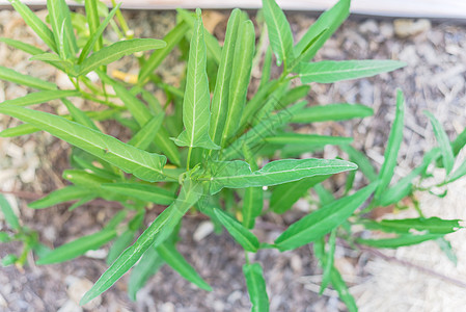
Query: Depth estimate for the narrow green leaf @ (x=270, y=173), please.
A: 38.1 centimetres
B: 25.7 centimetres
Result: A
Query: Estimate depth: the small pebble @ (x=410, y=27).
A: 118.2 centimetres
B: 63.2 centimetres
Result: B
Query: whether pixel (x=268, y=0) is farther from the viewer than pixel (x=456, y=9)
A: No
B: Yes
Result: A
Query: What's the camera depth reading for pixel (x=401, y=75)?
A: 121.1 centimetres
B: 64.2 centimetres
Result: B
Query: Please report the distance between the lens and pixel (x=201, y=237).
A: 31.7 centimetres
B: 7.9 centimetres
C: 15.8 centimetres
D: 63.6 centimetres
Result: D
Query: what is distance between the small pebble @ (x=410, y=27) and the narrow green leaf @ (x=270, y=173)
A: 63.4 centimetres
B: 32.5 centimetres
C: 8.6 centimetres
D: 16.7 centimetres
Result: B
